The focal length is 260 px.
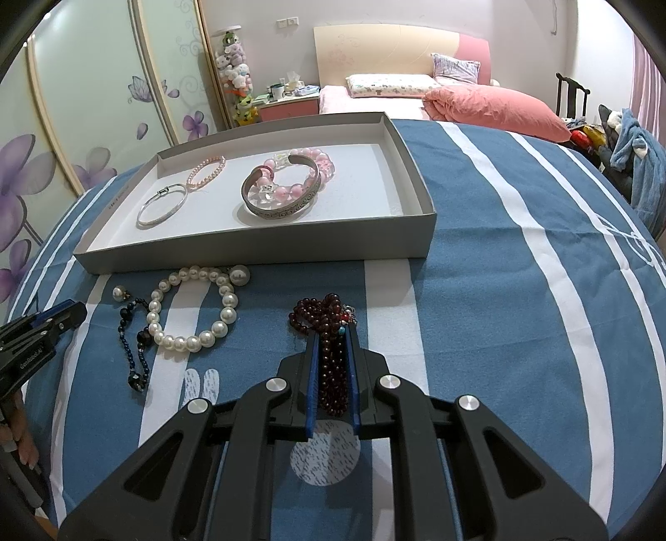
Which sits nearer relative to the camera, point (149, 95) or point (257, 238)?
point (257, 238)

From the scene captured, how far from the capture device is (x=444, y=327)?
125 mm

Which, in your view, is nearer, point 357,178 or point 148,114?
point 357,178

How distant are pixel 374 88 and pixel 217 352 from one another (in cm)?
176.8

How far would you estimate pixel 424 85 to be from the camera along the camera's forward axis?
4.325ft

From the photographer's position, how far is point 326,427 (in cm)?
10.0

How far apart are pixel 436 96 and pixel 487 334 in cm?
132.6

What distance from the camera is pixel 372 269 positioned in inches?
6.03

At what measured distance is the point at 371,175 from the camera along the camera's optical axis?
220 millimetres

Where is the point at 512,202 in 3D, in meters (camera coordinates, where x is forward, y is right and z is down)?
(0.186, 0.163, -0.061)

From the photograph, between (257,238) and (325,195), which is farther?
(325,195)

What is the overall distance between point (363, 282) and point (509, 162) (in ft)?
0.831

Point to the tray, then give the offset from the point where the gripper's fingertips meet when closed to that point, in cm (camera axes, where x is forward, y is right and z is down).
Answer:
(258,252), offset (2.1, -4.6, -4.7)

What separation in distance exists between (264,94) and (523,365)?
7.609 ft

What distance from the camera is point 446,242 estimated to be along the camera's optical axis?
16.2 centimetres

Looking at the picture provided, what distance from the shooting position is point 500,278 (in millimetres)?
139

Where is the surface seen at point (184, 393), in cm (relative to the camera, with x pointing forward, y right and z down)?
(11.2, -8.1, 6.8)

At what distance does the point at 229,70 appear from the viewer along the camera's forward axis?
1387 mm
